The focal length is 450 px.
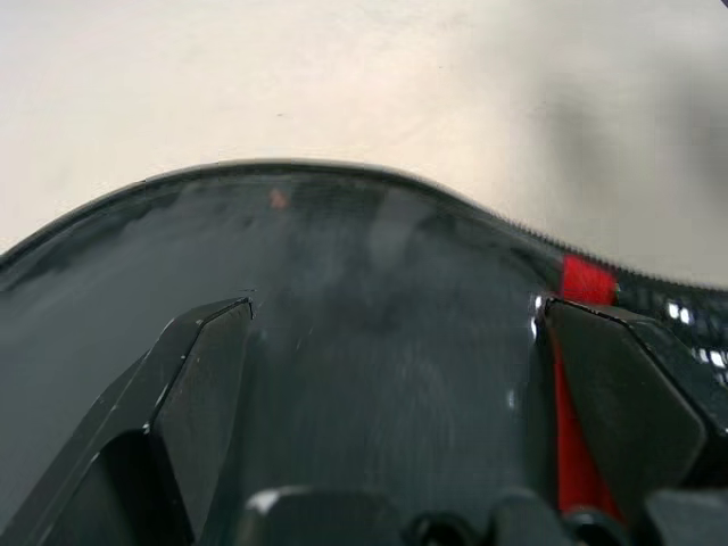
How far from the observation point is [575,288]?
0.104 m

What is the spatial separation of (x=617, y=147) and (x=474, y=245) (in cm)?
8.3

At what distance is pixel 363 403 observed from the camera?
100 mm

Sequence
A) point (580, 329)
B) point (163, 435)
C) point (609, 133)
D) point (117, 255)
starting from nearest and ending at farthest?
point (163, 435) < point (580, 329) < point (117, 255) < point (609, 133)

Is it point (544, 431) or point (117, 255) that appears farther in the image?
point (117, 255)

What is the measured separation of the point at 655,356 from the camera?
0.222 ft

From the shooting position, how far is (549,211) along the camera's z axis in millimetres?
140

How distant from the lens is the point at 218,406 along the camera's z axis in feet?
0.259

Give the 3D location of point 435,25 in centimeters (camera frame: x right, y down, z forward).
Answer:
(3.7, -13.1, 23.1)

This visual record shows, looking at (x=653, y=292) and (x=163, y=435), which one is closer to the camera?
(x=163, y=435)

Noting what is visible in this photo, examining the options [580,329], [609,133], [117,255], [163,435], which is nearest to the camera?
[163,435]

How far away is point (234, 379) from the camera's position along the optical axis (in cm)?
9.3

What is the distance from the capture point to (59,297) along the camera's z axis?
120mm

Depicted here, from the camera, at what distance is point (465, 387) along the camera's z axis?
0.326 ft

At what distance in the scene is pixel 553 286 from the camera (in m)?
0.107

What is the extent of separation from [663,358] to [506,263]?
1.90 inches

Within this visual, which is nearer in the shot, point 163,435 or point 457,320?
point 163,435

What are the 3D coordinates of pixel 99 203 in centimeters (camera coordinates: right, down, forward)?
(-8.3, -2.3, 13.9)

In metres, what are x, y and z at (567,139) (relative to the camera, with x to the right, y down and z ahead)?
(0.074, -0.050, 0.162)

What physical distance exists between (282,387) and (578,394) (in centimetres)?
6.3

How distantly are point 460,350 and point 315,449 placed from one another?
0.039 m

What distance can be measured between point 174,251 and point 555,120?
0.144 meters
